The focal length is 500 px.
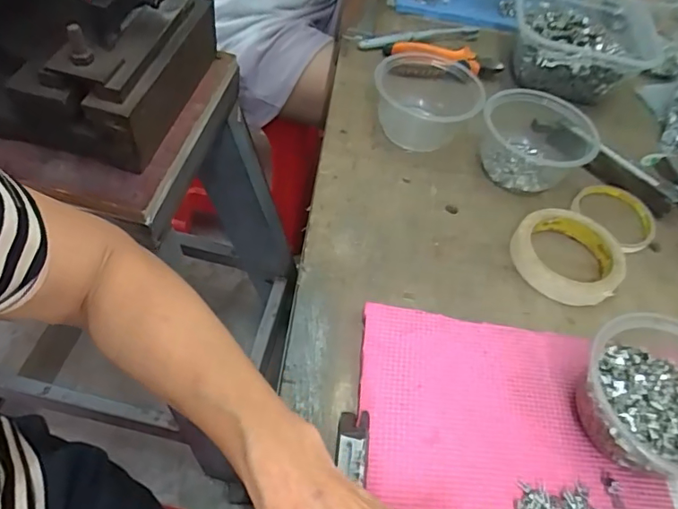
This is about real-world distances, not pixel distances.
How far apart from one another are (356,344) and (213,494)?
70.8cm

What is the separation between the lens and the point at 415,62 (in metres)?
0.61

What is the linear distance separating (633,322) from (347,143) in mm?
316

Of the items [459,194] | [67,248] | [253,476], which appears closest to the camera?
[253,476]

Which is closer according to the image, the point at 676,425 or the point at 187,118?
the point at 676,425

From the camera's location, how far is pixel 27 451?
0.40 metres

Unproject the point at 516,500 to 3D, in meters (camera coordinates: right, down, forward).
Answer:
(0.118, 0.164, 0.338)

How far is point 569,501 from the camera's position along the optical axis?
1.115 ft

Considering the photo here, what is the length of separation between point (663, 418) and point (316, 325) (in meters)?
0.26

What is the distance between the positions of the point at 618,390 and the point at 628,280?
0.17 metres

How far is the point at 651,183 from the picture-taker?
53.5cm

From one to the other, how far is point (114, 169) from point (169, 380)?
30.6 cm

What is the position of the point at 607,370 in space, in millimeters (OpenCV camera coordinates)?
(193, 84, 369)

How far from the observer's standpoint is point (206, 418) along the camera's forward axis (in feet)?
0.93

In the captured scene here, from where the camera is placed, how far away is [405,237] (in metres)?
0.48

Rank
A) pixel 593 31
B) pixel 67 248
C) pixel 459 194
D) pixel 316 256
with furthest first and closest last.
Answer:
pixel 593 31 > pixel 459 194 > pixel 316 256 > pixel 67 248

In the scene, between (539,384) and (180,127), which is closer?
(539,384)

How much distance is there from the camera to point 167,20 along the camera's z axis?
54.8cm

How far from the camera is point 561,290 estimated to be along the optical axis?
0.46 metres

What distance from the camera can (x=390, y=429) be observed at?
35.6 cm

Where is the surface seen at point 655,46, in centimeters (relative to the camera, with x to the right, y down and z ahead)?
(43.1, -28.5, 70.0)

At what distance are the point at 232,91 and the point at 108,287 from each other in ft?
1.39

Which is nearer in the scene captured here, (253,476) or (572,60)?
(253,476)
